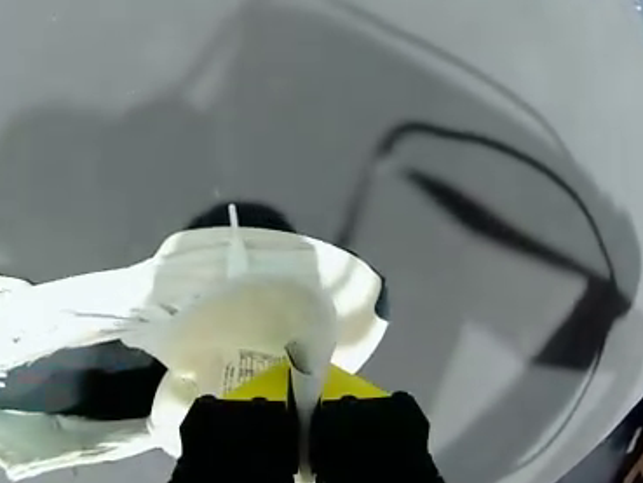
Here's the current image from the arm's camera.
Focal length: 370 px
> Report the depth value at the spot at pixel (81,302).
15.6 centimetres
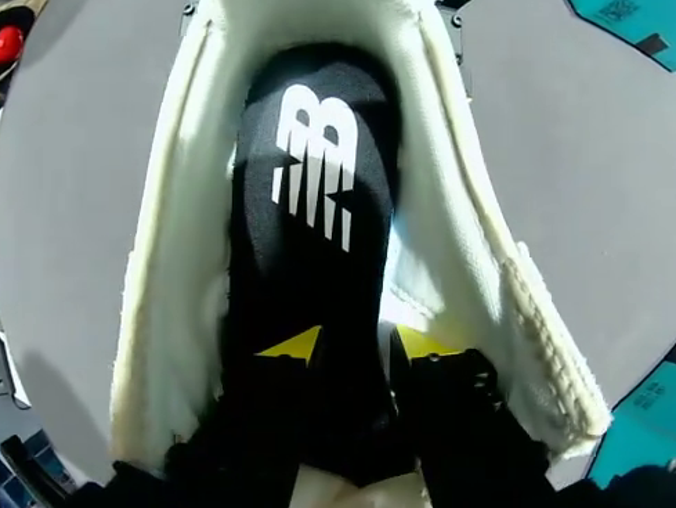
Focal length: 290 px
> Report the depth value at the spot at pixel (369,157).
10.1 centimetres
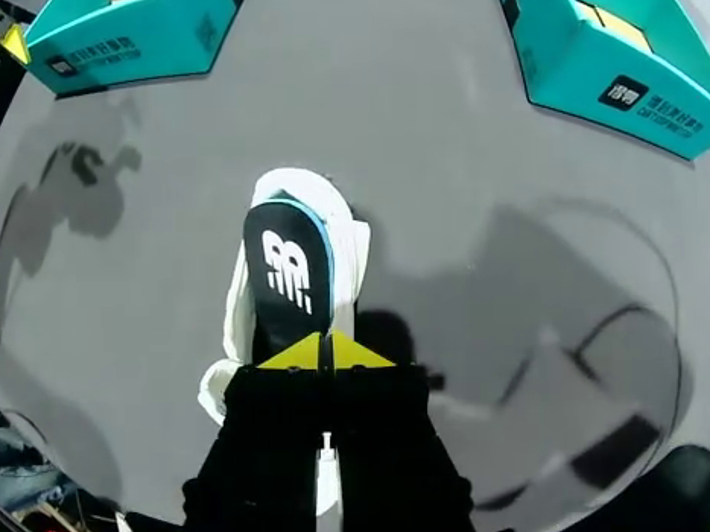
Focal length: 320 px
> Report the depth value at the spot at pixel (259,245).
19.6 centimetres
